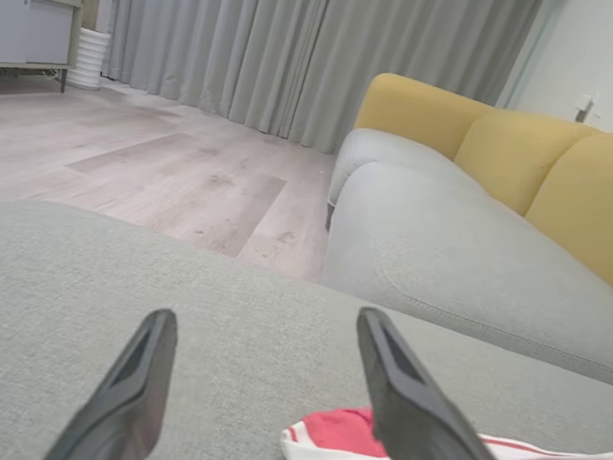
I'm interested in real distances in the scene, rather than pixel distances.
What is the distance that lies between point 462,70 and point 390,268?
10.790 feet

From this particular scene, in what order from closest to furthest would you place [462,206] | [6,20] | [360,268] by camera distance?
[360,268] < [462,206] < [6,20]

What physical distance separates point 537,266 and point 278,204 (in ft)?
4.300

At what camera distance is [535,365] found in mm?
445

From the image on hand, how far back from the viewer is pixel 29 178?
140.2 cm

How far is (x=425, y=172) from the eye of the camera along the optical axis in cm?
156.2

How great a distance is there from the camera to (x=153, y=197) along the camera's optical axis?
1.600 metres

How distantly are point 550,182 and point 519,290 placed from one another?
102.1 cm

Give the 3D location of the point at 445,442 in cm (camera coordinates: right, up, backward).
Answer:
(2.2, -3.3, -6.9)

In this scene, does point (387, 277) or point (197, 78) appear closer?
point (387, 277)

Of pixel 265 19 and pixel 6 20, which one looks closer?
pixel 6 20

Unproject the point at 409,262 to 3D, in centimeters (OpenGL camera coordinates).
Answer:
(15.6, -5.1, -71.1)

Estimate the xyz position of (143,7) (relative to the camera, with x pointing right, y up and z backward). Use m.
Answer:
(-1.240, 1.692, -3.562)

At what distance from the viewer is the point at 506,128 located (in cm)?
218.1

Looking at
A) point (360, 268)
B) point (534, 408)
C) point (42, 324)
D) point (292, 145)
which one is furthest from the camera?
point (292, 145)

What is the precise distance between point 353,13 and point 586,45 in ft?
5.211

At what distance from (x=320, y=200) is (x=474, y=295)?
5.578 ft

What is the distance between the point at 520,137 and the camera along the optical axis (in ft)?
6.512

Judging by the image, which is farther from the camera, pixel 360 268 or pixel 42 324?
pixel 360 268

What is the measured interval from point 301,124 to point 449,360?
348.0 cm

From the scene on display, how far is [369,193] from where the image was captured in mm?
1181

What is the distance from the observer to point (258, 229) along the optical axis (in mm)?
1652

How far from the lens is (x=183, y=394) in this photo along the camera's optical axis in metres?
0.244
